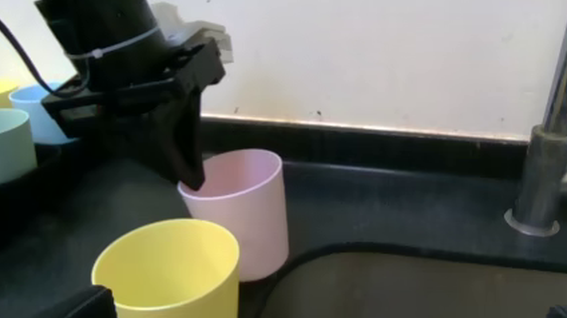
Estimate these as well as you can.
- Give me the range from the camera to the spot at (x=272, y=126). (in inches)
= 20.1
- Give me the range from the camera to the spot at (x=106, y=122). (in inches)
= 10.6
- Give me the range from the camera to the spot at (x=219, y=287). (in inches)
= 8.9
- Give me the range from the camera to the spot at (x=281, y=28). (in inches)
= 18.5
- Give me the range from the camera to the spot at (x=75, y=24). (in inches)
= 9.5
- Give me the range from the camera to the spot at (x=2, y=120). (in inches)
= 18.2
